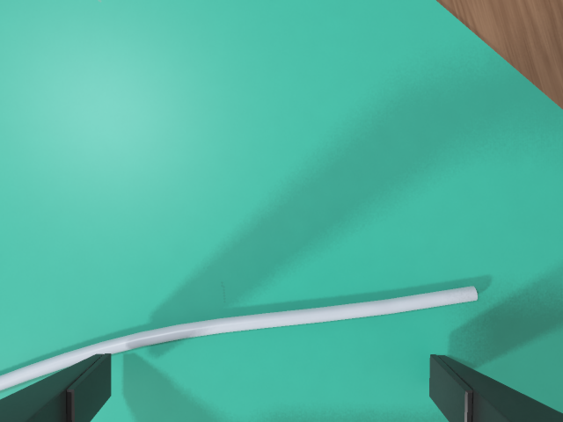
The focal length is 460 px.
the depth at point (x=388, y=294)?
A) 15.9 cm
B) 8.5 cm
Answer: A
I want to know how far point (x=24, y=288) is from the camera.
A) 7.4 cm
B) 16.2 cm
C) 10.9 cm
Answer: B
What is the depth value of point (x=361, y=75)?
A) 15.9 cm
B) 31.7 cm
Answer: A
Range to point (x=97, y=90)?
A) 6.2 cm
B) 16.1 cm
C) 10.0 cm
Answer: B
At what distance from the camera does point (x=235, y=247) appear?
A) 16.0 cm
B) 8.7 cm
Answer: A
